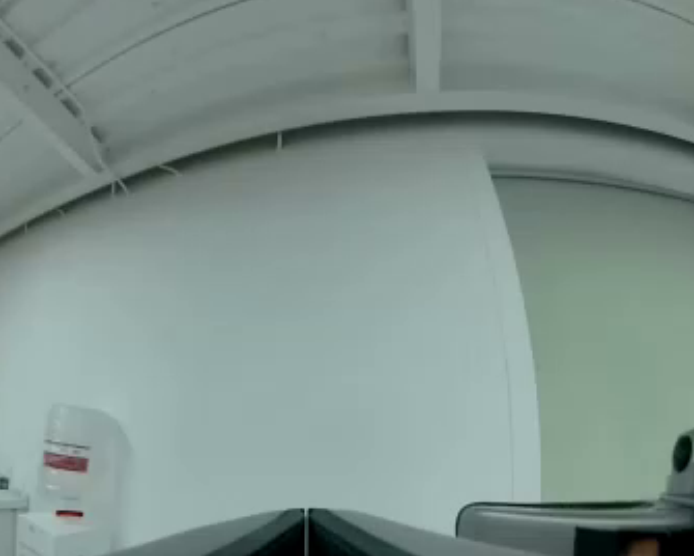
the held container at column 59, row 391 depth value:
No held container visible.
